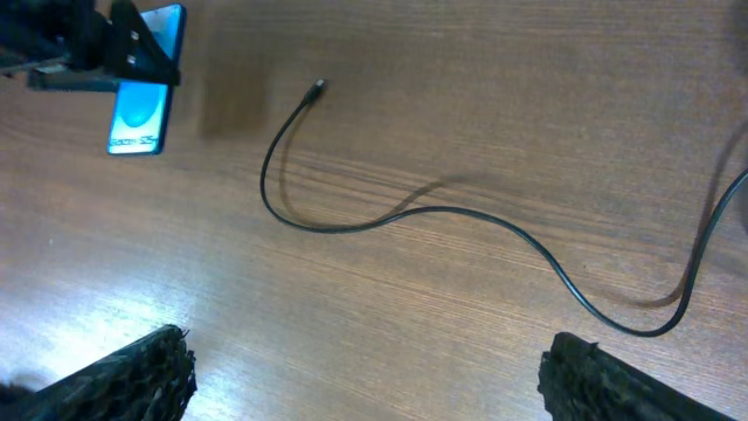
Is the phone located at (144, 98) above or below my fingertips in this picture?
In the picture, the phone located at (144, 98) is above the fingertips.
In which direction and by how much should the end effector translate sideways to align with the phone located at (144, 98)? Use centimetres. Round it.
23 cm left, more or less.
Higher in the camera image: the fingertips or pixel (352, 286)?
In the camera image, pixel (352, 286) appears higher than the fingertips.
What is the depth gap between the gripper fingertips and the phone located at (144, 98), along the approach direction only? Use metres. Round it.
0.31 m from the fingertips.
